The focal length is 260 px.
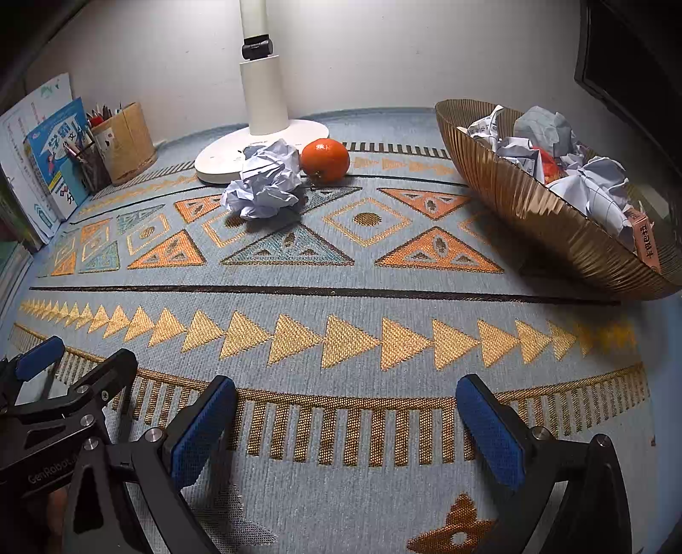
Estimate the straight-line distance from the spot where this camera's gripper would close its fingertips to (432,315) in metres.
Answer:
0.055

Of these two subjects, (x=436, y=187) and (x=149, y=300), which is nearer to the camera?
(x=149, y=300)

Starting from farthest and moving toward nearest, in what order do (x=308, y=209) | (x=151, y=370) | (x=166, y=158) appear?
(x=166, y=158) > (x=308, y=209) > (x=151, y=370)

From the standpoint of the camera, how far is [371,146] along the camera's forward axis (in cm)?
26.0

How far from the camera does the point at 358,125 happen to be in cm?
29.9

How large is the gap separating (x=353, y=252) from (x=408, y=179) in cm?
11.0

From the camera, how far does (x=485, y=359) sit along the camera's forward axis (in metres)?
0.119

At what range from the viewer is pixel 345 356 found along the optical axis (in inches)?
4.82

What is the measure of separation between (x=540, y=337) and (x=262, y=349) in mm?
157

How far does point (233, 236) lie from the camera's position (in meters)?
0.175

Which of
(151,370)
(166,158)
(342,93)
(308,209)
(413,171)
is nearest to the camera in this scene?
(151,370)

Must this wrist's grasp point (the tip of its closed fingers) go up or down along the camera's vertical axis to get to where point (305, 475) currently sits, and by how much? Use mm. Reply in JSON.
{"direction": "down", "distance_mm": 36}

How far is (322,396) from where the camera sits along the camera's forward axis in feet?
0.367

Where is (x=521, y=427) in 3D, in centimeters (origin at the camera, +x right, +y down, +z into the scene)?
(5.6, 4.0, 6.3)

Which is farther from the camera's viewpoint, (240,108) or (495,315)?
(240,108)

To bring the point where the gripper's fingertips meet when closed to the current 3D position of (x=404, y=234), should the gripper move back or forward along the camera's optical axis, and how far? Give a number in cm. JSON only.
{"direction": "forward", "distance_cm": 4.2}

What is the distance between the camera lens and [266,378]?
0.117 meters

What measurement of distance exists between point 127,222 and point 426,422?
326 millimetres

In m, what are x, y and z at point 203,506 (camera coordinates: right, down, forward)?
(-0.064, 0.093, 0.078)

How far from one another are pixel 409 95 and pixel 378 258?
0.287m

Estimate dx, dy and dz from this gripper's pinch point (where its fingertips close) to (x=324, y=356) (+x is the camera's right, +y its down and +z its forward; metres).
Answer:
(-0.011, -0.010, -0.006)

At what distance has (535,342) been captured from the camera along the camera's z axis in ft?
0.399

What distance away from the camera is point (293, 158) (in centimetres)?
17.6

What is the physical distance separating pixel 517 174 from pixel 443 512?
0.157m

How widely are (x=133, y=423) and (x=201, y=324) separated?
0.074 meters

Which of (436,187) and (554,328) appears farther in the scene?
(436,187)

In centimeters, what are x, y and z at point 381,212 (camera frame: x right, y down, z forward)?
(2.8, -6.6, 18.5)
